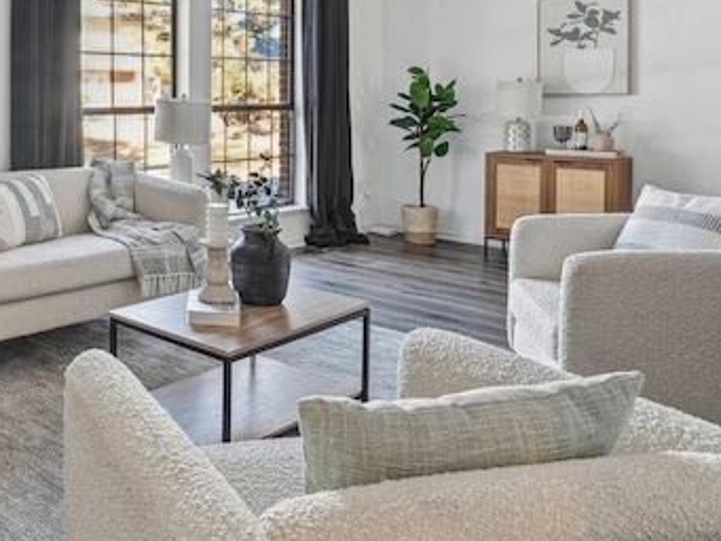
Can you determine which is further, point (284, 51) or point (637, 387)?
point (284, 51)

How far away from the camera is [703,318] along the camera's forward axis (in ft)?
7.88

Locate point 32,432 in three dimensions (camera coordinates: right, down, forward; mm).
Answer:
(-1157, 569, 2900)

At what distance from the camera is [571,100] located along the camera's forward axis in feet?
20.0

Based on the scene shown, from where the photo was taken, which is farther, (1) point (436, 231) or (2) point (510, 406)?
(1) point (436, 231)

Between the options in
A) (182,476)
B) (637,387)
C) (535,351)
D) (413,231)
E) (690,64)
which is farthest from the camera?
(413,231)

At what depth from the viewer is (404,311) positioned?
4.67m

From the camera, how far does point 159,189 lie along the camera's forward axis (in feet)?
14.1

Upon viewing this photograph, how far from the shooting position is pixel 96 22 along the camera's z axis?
4.82 meters

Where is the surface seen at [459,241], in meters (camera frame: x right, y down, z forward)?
(0.80, -0.24, 6.83)

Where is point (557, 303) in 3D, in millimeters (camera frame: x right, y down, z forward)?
(674, 108, 2951)

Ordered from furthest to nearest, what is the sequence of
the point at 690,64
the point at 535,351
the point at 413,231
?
the point at 413,231 > the point at 690,64 > the point at 535,351

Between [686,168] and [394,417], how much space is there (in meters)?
5.18

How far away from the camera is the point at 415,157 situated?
6980mm

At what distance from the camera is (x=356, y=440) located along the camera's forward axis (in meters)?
1.06

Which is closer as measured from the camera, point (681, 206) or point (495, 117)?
point (681, 206)

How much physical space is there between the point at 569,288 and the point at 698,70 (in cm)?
379

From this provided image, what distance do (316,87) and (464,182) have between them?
1460mm

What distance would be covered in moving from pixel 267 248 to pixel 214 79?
3.14 m

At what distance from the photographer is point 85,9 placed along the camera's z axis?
475 centimetres

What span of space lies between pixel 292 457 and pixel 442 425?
0.64 m

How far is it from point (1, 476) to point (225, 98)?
12.4ft

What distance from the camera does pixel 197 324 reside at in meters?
2.76
